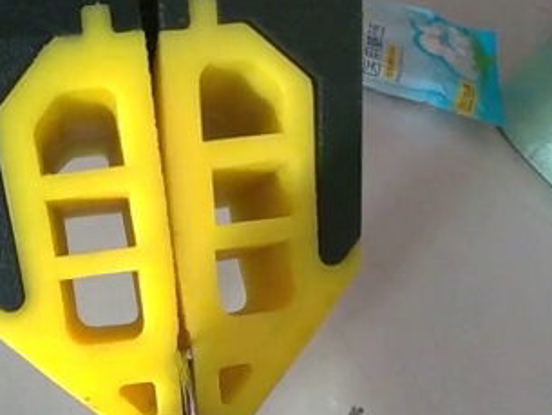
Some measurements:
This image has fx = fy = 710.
Verify: the surface at column 536, row 272 has smaller depth from the camera than the surface at column 111, row 361.
no
For this image, is the surface at column 49, row 410 less than 400 mm away from the camera?
yes
depth of the surface at column 183, row 106
I'd estimate 88 mm.
